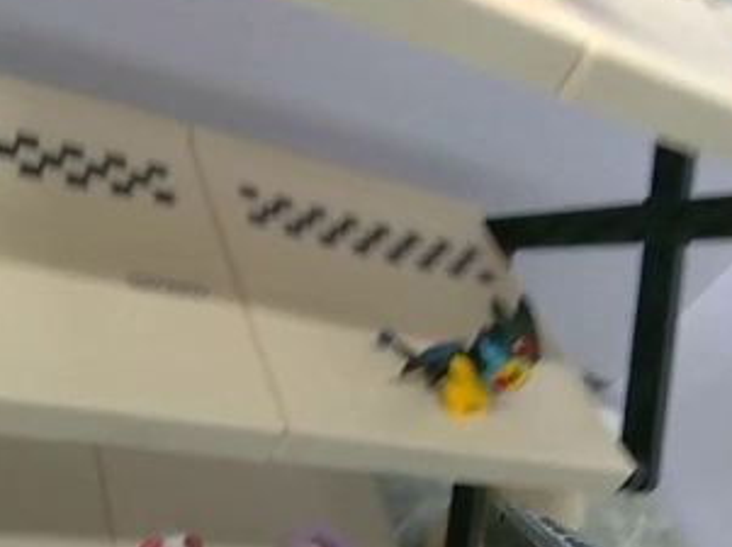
[INFO] camera range to the spot at 460,414: 19.7 inches
[INFO] distance camera to the spot at 453,232: 26.3 inches
[INFO] Euclidean the spot at 434,178–the spot at 156,416: 20.8 inches
[INFO] larger camera distance the spot at 356,8 or the spot at 434,178: the spot at 434,178
[INFO] depth at the spot at 331,356: 19.1 inches
[INFO] distance camera to the spot at 156,416: 15.3 inches
